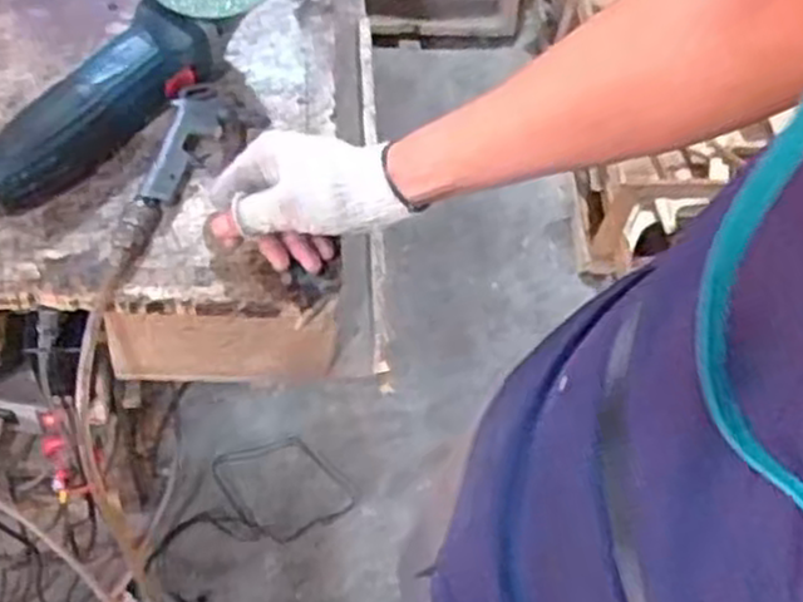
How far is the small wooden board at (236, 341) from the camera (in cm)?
73.1
